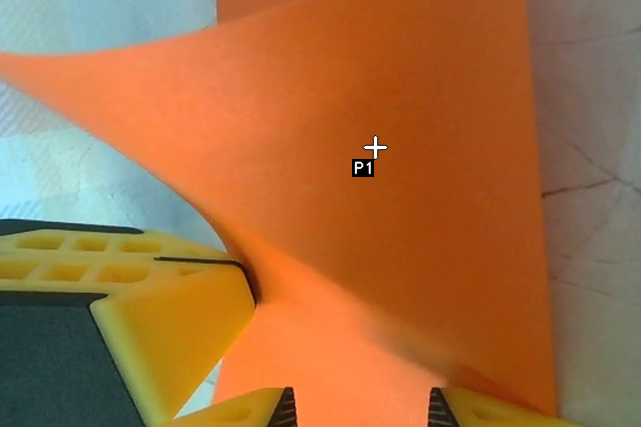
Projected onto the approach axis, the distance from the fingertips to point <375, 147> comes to 11 millimetres.
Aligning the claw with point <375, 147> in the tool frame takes 2 millimetres to the right and 48 millimetres up.
